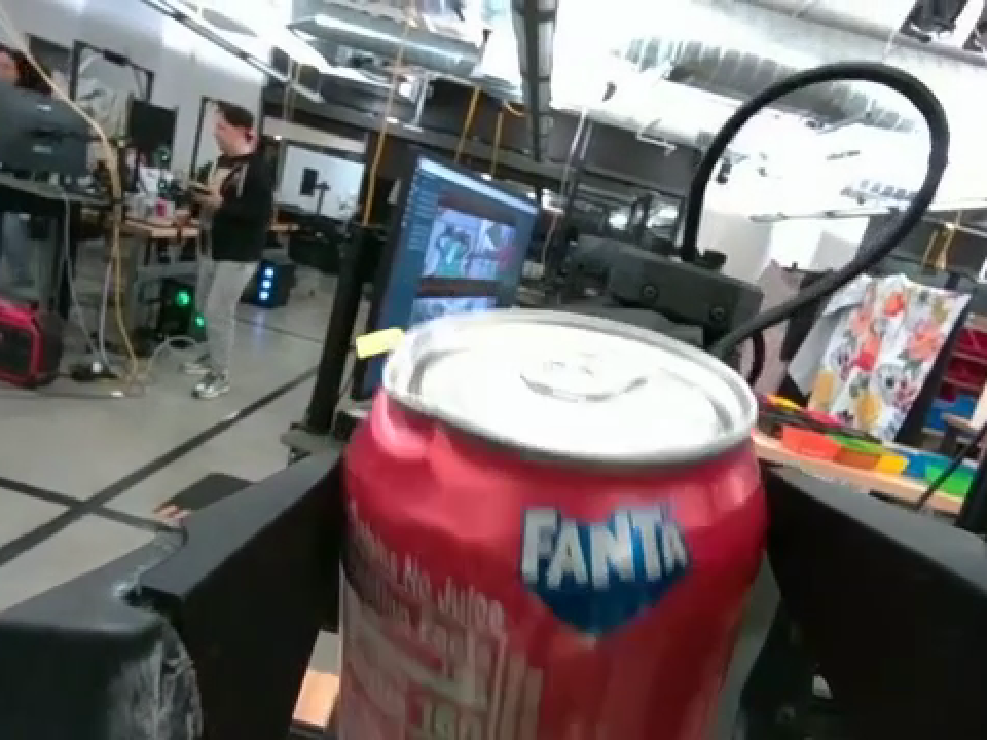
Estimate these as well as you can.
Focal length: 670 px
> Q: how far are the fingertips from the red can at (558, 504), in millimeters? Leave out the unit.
31
